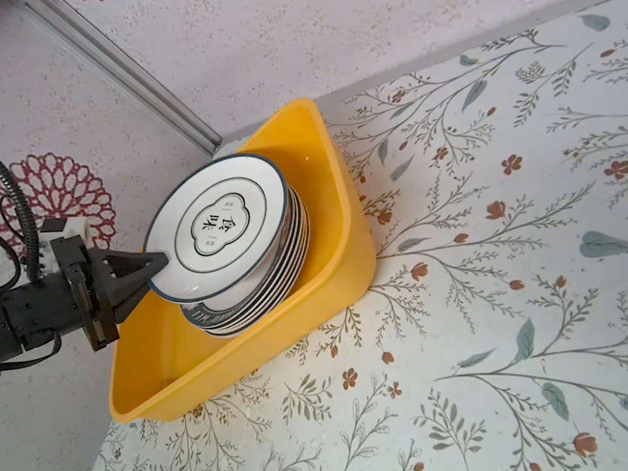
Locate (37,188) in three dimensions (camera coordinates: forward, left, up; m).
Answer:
(0.612, 0.397, 0.061)

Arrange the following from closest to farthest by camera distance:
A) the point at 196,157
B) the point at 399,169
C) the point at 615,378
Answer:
the point at 615,378, the point at 399,169, the point at 196,157

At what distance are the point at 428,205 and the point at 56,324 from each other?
0.360 meters

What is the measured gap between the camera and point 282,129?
51.4 cm

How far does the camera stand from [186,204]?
53.5 cm

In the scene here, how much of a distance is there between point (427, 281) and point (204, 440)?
0.285 m

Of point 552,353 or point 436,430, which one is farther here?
point 436,430

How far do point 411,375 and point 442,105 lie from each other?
255mm

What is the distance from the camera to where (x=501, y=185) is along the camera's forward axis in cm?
36.5

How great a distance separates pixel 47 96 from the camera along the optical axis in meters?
0.634

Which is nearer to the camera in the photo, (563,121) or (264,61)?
(563,121)

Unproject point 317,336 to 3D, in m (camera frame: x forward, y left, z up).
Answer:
(0.412, -0.003, -0.092)

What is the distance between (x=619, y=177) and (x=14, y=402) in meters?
0.716

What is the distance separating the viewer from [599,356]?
0.266m

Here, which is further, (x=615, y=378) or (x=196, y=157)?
(x=196, y=157)

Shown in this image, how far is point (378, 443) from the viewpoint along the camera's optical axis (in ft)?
1.068

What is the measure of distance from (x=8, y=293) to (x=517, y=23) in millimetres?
528

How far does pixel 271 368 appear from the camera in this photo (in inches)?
17.11

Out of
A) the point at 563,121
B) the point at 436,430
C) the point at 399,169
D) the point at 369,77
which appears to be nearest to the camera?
the point at 436,430

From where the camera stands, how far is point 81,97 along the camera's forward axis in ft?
2.196

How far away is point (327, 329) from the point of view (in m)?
0.411

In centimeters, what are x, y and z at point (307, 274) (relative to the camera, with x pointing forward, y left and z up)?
(45.5, 0.8, -3.9)

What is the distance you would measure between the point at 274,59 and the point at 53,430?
58.6 centimetres
